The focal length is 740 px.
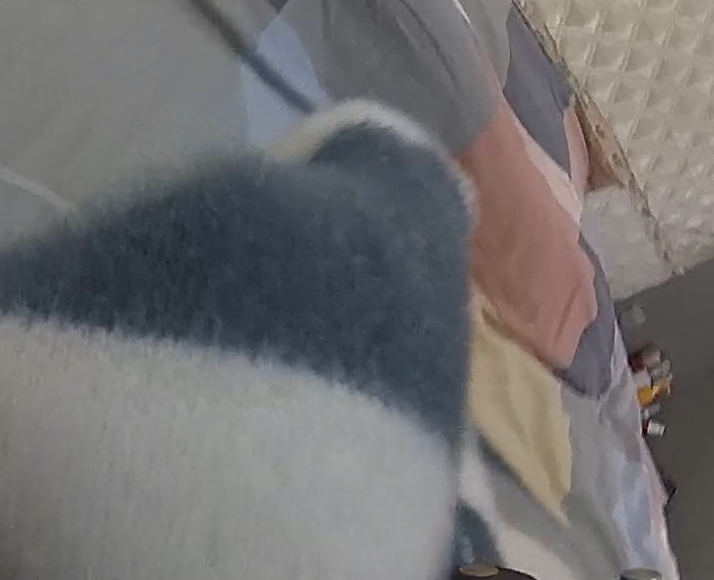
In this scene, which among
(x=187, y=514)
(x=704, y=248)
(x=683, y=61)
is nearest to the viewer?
(x=187, y=514)

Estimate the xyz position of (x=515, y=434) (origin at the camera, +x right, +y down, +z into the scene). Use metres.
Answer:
(0.102, 0.090, 0.461)

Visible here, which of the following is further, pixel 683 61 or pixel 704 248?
pixel 704 248

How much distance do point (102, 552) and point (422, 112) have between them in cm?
40.2

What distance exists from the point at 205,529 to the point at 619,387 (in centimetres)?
69.4

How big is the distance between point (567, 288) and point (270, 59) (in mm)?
312

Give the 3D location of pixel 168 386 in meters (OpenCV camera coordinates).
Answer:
(-0.023, 0.012, 0.089)

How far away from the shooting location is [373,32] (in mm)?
421

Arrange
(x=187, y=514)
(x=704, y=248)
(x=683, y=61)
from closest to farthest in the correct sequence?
(x=187, y=514) → (x=683, y=61) → (x=704, y=248)

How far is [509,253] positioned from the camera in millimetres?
519

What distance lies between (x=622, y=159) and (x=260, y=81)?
69.0 centimetres

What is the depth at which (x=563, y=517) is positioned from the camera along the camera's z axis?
0.477 metres

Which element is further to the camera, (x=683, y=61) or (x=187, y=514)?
(x=683, y=61)

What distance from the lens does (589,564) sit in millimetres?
484

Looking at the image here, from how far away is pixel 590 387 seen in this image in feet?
2.025

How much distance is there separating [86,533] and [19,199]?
122mm

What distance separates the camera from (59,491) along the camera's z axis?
84 mm

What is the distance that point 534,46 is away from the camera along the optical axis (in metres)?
0.711

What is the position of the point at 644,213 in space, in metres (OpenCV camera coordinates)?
(0.408, -0.114, 0.993)

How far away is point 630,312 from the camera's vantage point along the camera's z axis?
117.0 centimetres

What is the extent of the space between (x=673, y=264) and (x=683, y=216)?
0.319 ft

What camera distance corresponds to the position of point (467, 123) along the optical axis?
0.466 metres
